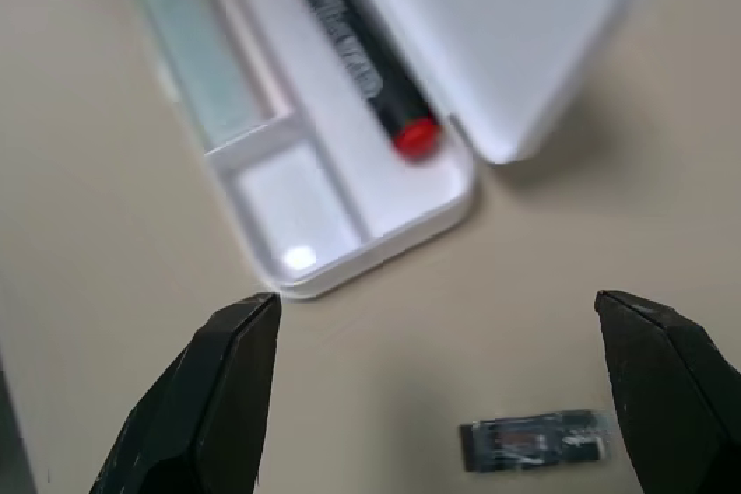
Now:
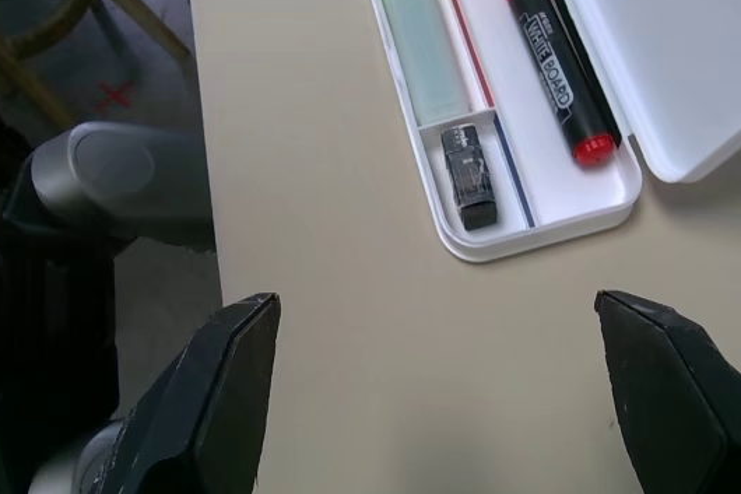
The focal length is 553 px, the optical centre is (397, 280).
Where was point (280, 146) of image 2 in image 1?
[50, 205]
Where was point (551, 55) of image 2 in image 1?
[349, 36]
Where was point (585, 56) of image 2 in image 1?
[386, 32]
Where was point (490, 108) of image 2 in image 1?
[292, 110]
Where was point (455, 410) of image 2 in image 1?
[316, 483]
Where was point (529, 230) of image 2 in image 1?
[362, 247]
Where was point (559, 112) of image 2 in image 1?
[370, 102]
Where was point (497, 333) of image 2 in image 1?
[348, 378]
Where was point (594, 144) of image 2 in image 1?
[414, 133]
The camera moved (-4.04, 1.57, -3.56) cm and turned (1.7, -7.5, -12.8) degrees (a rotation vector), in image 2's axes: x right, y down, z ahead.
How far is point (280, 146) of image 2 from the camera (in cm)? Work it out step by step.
Match in image 1: (50, 205)
Lens distortion: small
Without the rotation = (50, 205) rotated by (-1.7, 7.5, 12.8) degrees = (166, 164)
Shift in x = 166 - 280 = -114 px
Pixels from centre = 166 - 397 = -231 px
Depth = (focal length · move right - pixels from centre · move ahead) / shift = (553 · (-4.04) - (-231) · (-3.56)) / (-114) = (-2234.12 - 822.36) / (-114) = -3056.48 / (-114) = 26.8 cm
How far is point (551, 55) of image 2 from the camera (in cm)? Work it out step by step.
Match in image 1: (349, 36)
Lens distortion: small
Without the rotation = (349, 36) rotated by (-1.7, 7.5, 12.8) degrees = (474, 58)
Shift in x = 474 - 551 = -77 px
Pixels from centre = 474 - 397 = 77 px
Depth = (focal length · move right - pixels from centre · move ahead) / shift = (553 · (-4.04) - 77 · (-3.56)) / (-77) = (-2234.12 - (-274.12)) / (-77) = -1960 / (-77) = 25.5 cm
